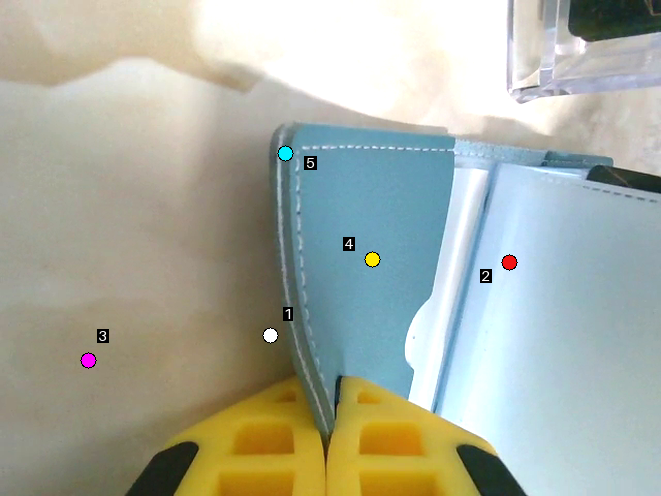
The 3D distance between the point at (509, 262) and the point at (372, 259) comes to 4.8 centimeters.
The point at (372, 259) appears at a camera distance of 8.8 centimeters.
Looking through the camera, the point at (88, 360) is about 6.2 centimeters away.
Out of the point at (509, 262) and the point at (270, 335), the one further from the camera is the point at (509, 262).
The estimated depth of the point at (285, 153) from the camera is 6.5 centimeters.
